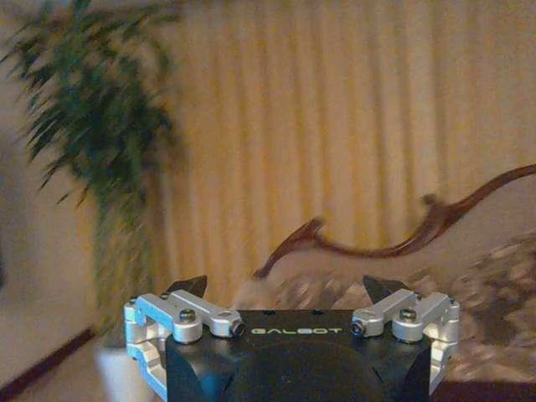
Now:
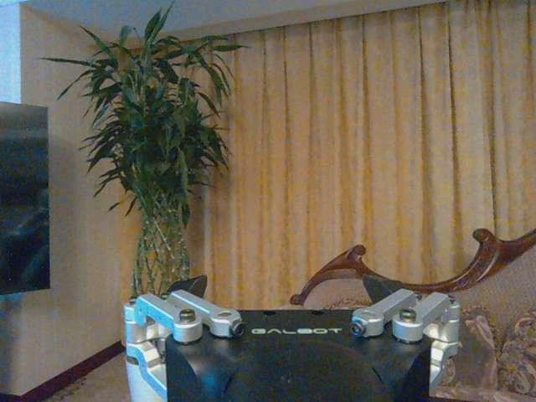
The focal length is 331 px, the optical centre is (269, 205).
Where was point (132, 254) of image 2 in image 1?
[91, 242]
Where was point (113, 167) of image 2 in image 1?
[59, 154]
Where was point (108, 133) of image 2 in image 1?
[48, 119]
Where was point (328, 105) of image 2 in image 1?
[281, 76]
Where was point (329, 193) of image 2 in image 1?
[287, 166]
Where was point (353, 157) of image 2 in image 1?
[309, 129]
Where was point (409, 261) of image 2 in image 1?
[366, 227]
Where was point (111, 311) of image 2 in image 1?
[74, 303]
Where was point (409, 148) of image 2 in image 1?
[362, 117]
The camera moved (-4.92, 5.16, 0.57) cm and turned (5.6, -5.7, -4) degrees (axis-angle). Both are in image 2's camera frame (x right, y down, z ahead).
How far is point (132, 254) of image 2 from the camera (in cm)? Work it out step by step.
In image 1: (91, 242)
Lens distortion: small
Without the rotation = (91, 242) rotated by (-5.6, 5.7, 4) degrees = (126, 262)
Disparity in y = 262 - 254 = 8 px, too small to triangulate
Depth ≈ 247.6 cm
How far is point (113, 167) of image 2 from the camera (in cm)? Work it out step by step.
In image 1: (59, 154)
Lens distortion: small
Without the rotation = (59, 154) rotated by (-5.6, 5.7, 4) degrees = (107, 176)
Disparity in y = 176 - 167 = 9 px, too small to triangulate
Depth ≈ 252.0 cm
